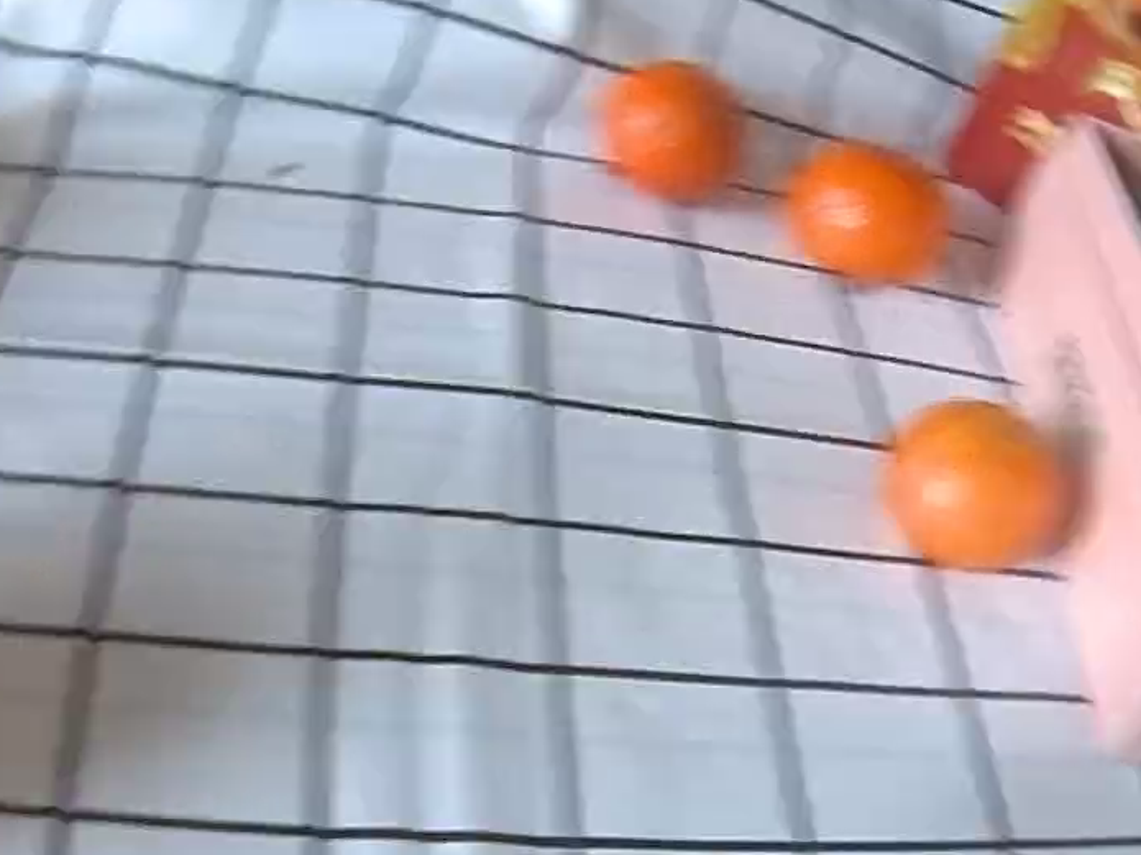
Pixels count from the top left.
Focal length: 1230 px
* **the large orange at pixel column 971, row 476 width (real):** 0.05 metres.
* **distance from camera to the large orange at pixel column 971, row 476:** 0.29 metres.
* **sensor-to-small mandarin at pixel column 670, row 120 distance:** 0.34 metres.
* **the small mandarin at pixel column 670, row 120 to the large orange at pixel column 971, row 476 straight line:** 0.15 metres.
